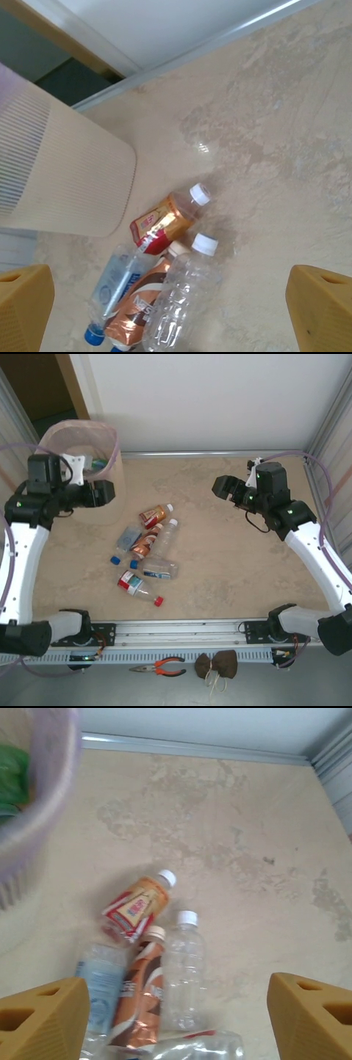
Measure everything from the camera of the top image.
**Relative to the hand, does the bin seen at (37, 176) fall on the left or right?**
Looks like left.

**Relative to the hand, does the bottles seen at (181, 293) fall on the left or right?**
Looks like right.

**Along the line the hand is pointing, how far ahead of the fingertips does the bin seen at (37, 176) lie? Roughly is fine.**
Roughly 29 cm.

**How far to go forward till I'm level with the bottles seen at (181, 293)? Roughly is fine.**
Approximately 19 cm.

